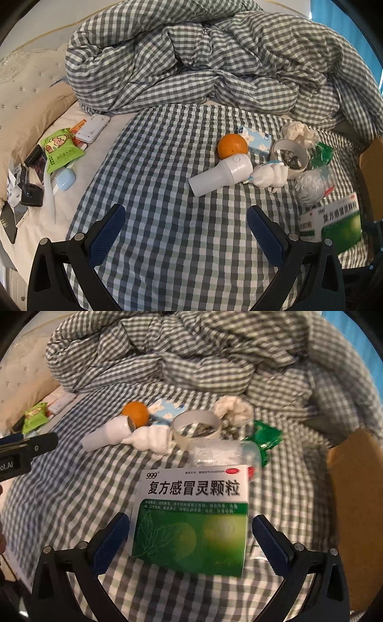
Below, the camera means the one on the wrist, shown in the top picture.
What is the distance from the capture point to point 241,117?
0.349 meters

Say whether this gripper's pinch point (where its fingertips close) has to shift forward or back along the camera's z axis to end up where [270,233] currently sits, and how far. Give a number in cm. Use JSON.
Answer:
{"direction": "back", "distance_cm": 6.2}

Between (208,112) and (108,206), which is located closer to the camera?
(108,206)

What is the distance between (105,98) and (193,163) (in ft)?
0.893

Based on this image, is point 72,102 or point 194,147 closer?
point 194,147

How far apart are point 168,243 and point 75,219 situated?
16.2 centimetres

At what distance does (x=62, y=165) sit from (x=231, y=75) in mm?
472

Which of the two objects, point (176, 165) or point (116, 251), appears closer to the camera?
point (116, 251)

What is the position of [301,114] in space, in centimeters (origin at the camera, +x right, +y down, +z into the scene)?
(34.9, -14.8, 32.8)

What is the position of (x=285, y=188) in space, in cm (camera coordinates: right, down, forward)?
(18.3, 4.5, 22.3)

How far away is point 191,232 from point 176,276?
6.8 centimetres

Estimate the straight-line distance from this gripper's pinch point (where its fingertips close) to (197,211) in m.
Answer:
0.092

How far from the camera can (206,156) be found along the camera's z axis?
0.278 meters

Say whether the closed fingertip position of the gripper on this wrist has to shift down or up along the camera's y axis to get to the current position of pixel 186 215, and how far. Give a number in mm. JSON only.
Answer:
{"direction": "down", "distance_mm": 41}

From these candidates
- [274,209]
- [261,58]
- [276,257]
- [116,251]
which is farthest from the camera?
[261,58]

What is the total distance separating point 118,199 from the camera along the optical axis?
221 mm

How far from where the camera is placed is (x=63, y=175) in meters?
0.244

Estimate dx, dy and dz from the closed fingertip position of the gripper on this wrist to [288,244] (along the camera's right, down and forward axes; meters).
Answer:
(0.054, 0.008, -0.075)

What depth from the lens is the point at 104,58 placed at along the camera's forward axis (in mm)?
220

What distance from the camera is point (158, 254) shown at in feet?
0.565

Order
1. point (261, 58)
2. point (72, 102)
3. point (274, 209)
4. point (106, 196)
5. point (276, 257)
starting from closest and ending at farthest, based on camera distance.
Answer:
1. point (276, 257)
2. point (274, 209)
3. point (106, 196)
4. point (261, 58)
5. point (72, 102)

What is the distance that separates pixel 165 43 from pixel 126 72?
0.403ft

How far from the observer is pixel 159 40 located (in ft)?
0.880

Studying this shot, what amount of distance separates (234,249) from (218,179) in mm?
105

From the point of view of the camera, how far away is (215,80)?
333 millimetres

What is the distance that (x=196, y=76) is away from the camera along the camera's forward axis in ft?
1.087

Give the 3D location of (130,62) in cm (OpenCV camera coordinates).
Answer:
(-14.2, -25.8, 29.1)
